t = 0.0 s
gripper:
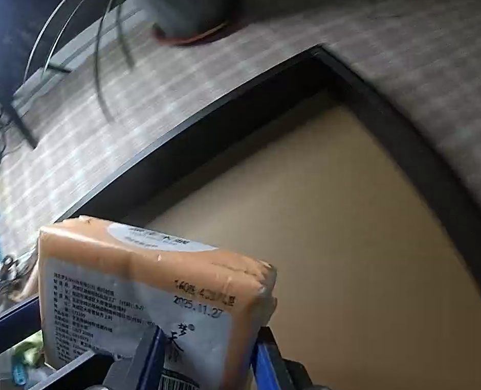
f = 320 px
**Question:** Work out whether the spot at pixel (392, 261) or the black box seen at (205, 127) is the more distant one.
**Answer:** the black box seen at (205, 127)

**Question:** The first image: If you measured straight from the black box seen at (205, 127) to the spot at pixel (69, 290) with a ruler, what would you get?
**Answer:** approximately 183 mm

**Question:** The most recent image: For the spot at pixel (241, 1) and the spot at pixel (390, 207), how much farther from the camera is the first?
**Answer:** approximately 162 mm

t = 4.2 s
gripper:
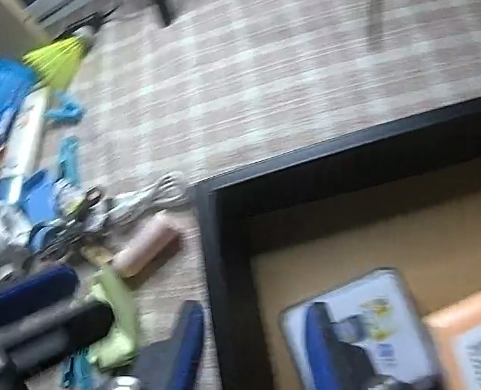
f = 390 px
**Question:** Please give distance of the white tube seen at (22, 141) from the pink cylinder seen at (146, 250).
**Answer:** approximately 205 mm

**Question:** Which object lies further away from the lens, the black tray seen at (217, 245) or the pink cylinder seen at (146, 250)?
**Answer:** the pink cylinder

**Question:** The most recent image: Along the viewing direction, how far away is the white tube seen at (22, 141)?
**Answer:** approximately 357 mm

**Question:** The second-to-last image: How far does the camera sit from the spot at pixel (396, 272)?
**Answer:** approximately 211 mm

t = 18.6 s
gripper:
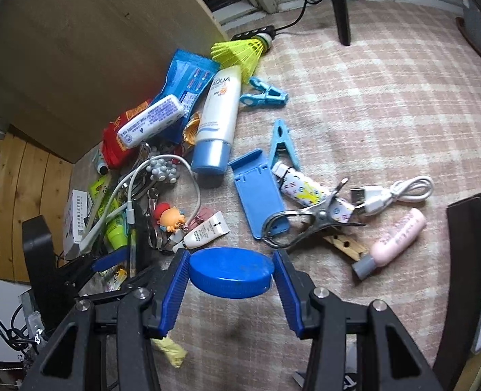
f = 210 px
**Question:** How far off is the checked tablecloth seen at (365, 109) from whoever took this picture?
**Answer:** approximately 165 mm

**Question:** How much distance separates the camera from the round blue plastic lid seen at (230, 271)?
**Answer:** approximately 103 mm

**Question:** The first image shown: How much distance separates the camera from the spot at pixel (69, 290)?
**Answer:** approximately 121 mm

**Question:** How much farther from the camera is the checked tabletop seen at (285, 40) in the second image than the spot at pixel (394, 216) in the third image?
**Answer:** 158 mm

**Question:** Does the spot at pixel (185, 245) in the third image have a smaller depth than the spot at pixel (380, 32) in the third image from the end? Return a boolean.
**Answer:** true

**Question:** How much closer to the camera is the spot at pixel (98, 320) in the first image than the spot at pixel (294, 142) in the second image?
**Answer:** 148 mm

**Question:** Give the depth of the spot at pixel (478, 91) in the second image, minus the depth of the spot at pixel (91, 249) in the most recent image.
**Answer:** -55 mm

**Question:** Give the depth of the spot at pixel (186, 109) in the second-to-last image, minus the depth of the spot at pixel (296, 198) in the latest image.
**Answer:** 138 mm

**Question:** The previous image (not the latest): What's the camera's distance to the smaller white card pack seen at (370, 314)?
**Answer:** approximately 185 mm

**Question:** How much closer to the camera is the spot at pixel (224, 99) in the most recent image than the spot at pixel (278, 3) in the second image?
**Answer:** 105 mm

